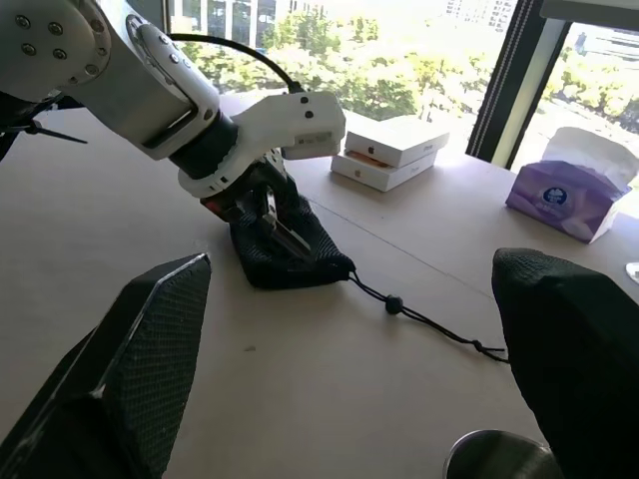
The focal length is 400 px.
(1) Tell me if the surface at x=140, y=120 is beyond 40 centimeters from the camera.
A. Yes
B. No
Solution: B.
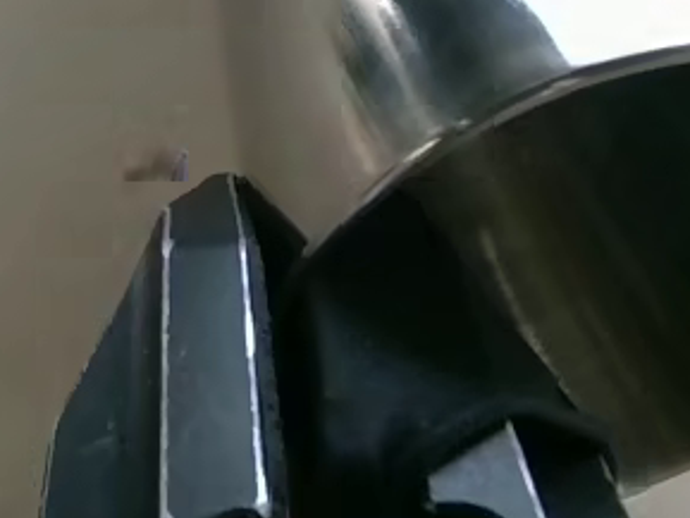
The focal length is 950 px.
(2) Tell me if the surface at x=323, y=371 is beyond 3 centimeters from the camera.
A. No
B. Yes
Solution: B.
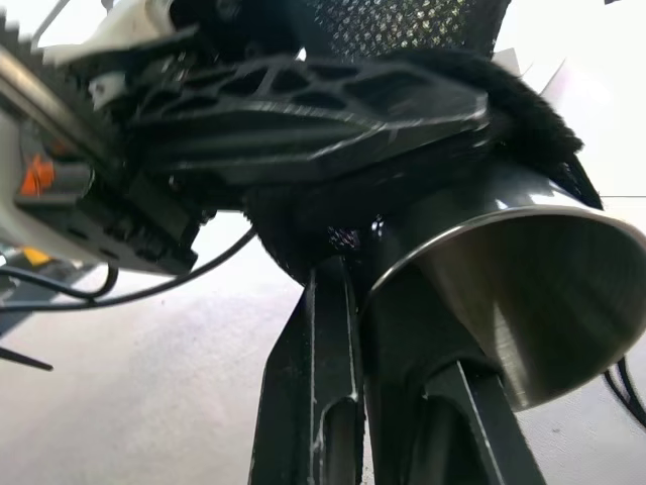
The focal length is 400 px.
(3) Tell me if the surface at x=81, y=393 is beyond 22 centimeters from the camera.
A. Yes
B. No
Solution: A.
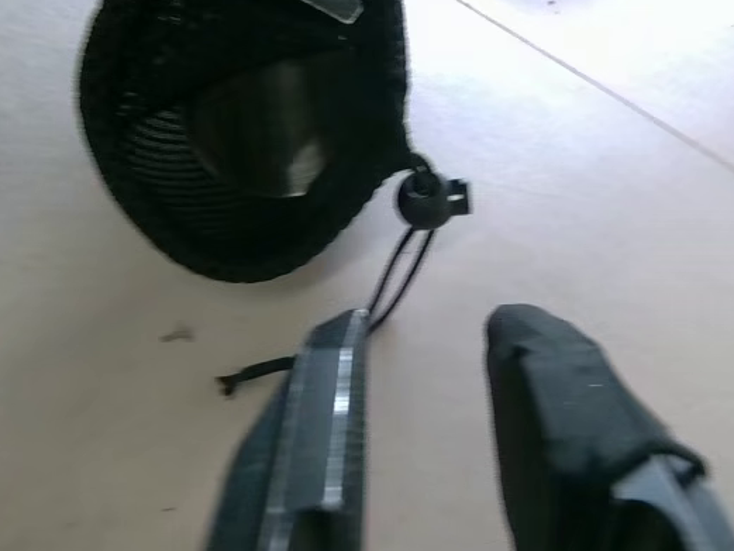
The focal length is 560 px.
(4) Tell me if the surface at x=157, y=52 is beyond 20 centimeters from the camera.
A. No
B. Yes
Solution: A.
